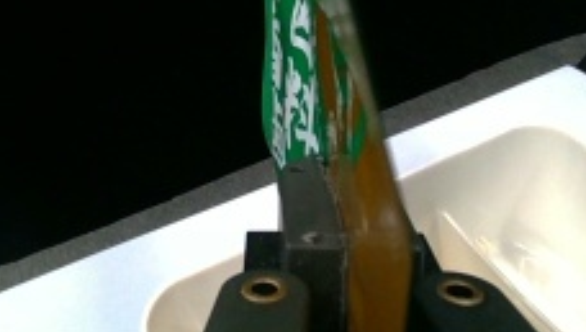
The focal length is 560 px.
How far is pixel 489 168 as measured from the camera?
312 mm

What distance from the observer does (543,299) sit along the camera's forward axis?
32.5 centimetres

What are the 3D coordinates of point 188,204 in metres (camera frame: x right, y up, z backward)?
(-0.209, -0.077, -1.118)

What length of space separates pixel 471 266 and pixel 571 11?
1075mm

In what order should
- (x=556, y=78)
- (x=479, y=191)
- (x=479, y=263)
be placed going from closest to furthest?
(x=479, y=263) < (x=479, y=191) < (x=556, y=78)

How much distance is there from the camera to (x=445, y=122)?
461 millimetres

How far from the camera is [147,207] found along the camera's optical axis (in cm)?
108.0

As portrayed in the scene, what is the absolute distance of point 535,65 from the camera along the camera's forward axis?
1277mm

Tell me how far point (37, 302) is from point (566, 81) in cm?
44.9

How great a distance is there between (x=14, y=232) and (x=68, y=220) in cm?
10.4

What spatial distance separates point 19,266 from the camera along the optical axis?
1169mm

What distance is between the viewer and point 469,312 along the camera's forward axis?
6.7 cm

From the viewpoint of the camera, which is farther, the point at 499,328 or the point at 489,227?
the point at 489,227

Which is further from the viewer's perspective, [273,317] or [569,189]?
[569,189]

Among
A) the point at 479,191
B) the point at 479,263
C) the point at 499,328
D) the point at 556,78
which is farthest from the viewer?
the point at 556,78

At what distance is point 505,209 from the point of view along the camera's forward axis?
0.34m

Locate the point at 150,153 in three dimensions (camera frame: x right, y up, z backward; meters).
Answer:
(-0.256, 0.023, -0.994)

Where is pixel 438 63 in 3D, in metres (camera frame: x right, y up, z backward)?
(0.301, 0.214, -1.169)

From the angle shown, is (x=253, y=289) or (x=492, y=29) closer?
(x=253, y=289)

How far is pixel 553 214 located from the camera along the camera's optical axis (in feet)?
1.06

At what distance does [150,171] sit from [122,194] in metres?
0.08

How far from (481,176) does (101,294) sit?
0.26 metres

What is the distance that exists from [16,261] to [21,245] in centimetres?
5.2
